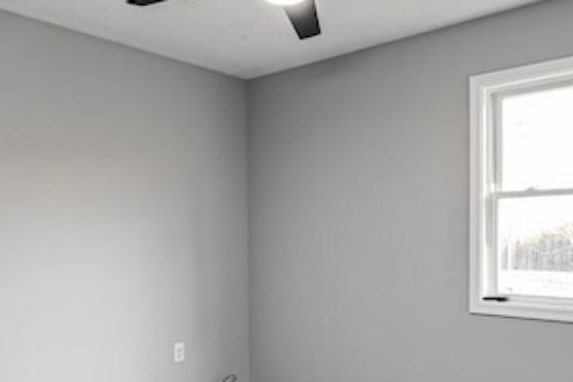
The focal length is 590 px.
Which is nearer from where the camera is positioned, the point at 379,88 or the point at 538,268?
the point at 538,268

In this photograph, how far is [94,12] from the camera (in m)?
3.33

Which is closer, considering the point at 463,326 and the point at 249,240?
the point at 463,326

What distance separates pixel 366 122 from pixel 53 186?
6.51 feet

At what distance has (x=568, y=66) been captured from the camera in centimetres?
307

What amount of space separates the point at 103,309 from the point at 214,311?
0.94 meters

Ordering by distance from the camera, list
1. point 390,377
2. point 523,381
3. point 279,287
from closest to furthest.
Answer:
point 523,381, point 390,377, point 279,287

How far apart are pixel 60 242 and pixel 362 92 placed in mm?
2119

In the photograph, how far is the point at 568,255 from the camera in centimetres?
314

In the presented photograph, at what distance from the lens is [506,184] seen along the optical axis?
11.1 ft

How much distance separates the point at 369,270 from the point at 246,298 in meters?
1.17

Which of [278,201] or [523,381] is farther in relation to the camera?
[278,201]

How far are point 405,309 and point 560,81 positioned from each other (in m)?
1.59

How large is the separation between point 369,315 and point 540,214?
124 centimetres

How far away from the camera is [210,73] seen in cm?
444

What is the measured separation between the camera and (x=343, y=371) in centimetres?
394

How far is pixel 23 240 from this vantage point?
3.28 meters

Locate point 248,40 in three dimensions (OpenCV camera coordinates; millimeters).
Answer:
(-240, -939, 3771)

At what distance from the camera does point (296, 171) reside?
431cm

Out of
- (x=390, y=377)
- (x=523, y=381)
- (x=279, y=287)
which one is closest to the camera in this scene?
(x=523, y=381)

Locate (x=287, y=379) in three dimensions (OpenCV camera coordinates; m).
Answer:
(0.01, 1.40, 4.28)

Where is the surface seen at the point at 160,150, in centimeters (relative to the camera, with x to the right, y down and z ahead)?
(-86, -26, 403)

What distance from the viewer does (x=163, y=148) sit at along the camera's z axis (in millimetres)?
4059
